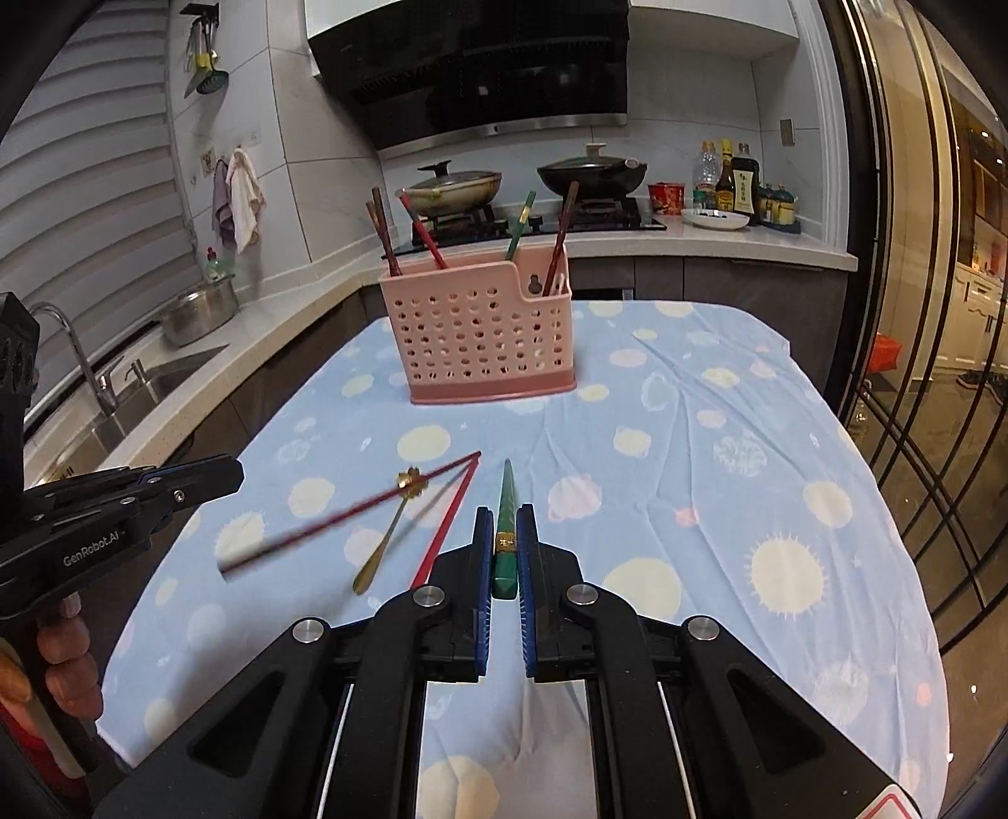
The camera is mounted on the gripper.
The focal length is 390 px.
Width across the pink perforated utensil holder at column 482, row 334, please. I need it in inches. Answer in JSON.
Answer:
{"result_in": 7.1}
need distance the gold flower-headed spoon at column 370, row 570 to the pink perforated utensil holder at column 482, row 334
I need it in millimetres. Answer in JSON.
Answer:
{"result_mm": 240}
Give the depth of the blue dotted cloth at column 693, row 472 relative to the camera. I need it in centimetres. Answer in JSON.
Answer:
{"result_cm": 28.8}
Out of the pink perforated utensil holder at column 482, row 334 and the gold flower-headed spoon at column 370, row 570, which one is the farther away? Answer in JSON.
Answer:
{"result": "pink perforated utensil holder"}
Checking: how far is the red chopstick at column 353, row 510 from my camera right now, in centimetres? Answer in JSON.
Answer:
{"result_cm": 30.6}
